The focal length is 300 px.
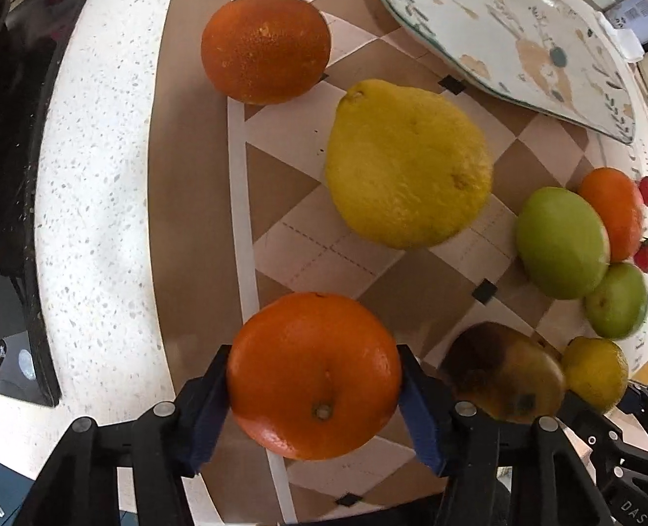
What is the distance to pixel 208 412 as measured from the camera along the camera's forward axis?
0.074 meters

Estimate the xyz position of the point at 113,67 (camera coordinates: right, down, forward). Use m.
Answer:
(-0.123, -0.119, 0.116)

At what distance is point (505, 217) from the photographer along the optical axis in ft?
0.475

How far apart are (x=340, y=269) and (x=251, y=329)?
0.056 meters

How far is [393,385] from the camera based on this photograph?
89 mm

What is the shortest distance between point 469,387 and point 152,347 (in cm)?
14.3

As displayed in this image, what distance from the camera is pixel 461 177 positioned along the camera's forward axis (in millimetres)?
79

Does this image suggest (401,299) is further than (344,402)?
Yes

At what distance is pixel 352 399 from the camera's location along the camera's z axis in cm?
8.2

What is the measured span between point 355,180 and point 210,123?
0.279ft

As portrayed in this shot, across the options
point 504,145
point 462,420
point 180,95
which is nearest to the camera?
point 462,420

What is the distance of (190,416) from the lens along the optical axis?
0.068m

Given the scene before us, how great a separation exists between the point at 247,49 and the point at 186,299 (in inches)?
4.26

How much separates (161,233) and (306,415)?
0.102 metres

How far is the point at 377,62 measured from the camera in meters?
0.134

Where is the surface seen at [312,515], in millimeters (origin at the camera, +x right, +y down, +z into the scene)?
(-5, 156, 136)

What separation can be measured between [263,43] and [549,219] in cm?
14.0

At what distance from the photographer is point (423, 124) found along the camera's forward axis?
7.6 cm

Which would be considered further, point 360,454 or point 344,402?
point 360,454

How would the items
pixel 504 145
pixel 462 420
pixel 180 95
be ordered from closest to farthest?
pixel 462 420, pixel 180 95, pixel 504 145

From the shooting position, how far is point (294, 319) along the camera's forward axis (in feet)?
0.287

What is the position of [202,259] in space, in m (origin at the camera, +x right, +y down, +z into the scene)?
(-0.055, -0.002, 0.127)
